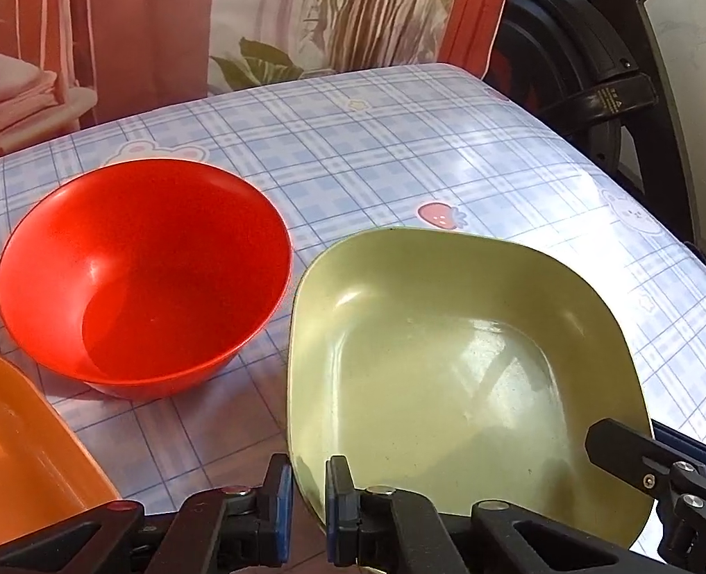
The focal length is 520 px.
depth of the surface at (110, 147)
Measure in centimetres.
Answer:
30.7 cm.
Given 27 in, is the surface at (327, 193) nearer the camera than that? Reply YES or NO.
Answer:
YES.
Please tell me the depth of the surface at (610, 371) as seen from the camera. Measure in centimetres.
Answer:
19.5 cm.
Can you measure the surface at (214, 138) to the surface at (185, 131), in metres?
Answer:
0.023 m.
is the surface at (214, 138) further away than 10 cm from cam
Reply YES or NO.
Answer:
YES.
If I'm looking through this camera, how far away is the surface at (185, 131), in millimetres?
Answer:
327 mm.
